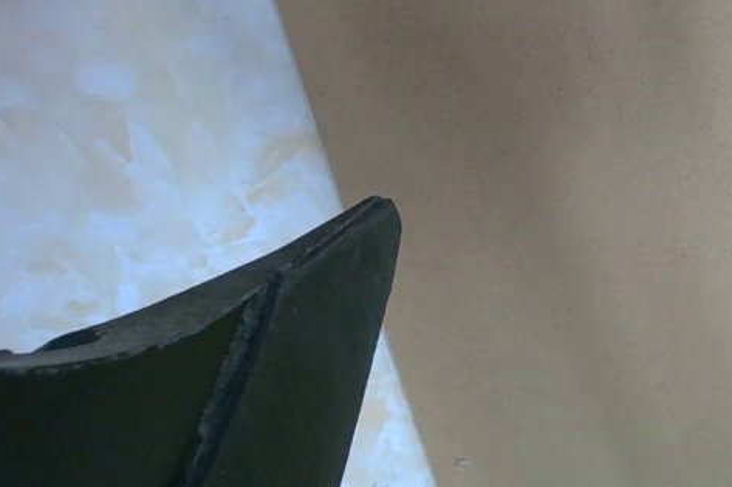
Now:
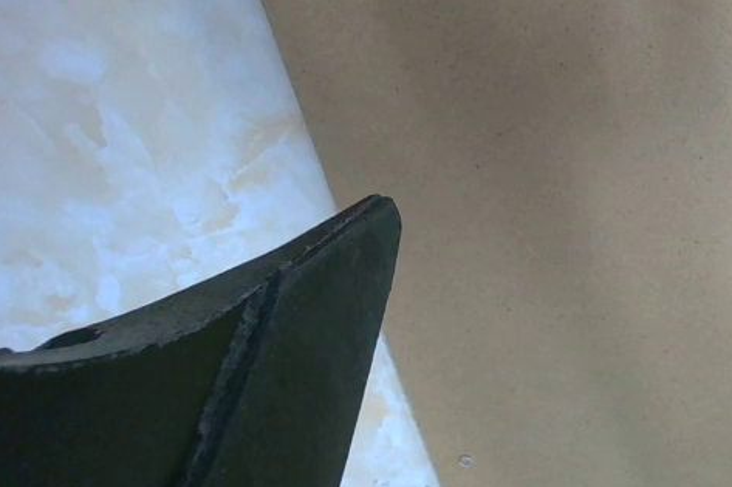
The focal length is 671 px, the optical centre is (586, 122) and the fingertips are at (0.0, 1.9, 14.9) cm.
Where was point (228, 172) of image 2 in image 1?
[246, 186]
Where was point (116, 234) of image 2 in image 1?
[138, 243]
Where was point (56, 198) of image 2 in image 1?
[83, 209]
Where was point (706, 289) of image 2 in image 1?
[692, 300]
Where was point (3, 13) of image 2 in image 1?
[44, 35]
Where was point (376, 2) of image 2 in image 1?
[391, 30]
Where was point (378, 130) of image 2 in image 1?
[389, 149]
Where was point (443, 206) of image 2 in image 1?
[447, 220]
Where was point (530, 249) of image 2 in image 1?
[528, 261]
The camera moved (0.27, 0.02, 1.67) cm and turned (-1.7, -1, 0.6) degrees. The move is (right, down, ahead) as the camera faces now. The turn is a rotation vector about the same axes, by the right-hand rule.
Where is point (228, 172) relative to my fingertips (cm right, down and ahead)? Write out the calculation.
In image 1: (246, 186)
Lens distortion: small
Without the rotation = (246, 186) rotated by (1.7, 1, -0.6) degrees = (262, 169)
Shift in x = 262 - 228 = 34 px
Pixels from centre = 262 - 586 = -324 px
Depth = (focal length * move right - pixels from centre * move ahead) / shift = (671 * 0.27 - (-324) * 1.67) / 34 = (181.17 - (-541.08)) / 34 = 722.25 / 34 = 21.2 cm
Right of the camera = (x - centre x) * depth / focal length = (228 - 586) * 21.2 / 671 = -11.3 cm
Down from the camera = (y - centre y) * depth / focal length = (172 - 122) * 21.2 / 671 = 1.6 cm
From the fingertips = (right, down, depth) - fingertips = (-11.3, 1.6, 21.2) - (0.0, 1.9, 14.9) = (-11.3, -0.3, 6.3) cm
Between the fingers? no
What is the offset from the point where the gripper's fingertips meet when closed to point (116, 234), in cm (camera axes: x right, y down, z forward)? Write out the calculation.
In image 1: (138, 243)
Lens distortion: small
Without the rotation = (138, 243) rotated by (1.7, 1, -0.6) degrees = (158, 226)
Shift in x = 158 - 116 = 42 px
Pixels from centre = 158 - 586 = -428 px
Depth = (focal length * move right - pixels from centre * move ahead) / shift = (671 * 0.27 - (-428) * 1.67) / 42 = (181.17 - (-714.76)) / 42 = 895.93 / 42 = 21.3 cm
Right of the camera ~ -15.1 cm
Down from the camera ~ 3.6 cm
From the fingertips = (right, down, depth) - fingertips = (-15.1, 3.6, 21.3) - (0.0, 1.9, 14.9) = (-15.1, 1.7, 6.4) cm
Between the fingers? no
